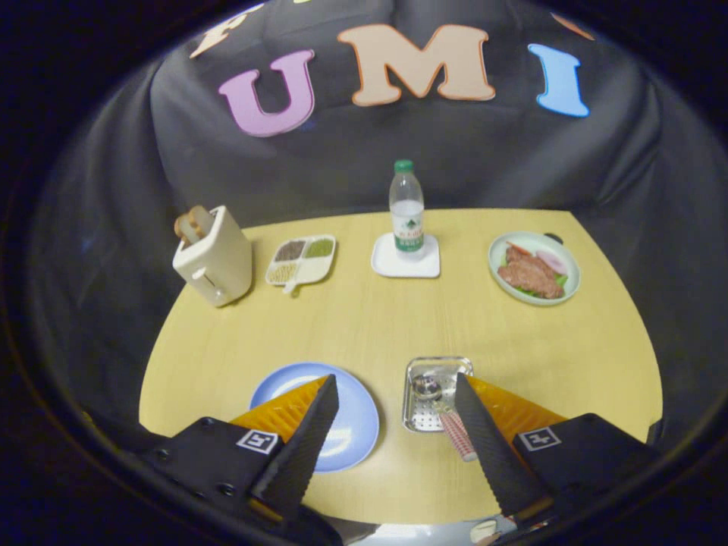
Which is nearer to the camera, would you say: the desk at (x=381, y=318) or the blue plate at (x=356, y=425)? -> The blue plate is closest.
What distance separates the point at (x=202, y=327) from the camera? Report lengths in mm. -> The camera is 489 millimeters from the point at (x=202, y=327).
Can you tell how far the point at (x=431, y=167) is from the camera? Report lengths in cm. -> It's about 58.3 centimeters away.
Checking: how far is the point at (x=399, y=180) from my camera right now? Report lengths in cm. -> Maybe 38.0 centimeters.
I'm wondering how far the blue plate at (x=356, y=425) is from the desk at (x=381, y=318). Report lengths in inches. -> Roughly 8.2 inches.
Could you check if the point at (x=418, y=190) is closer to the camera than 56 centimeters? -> Yes
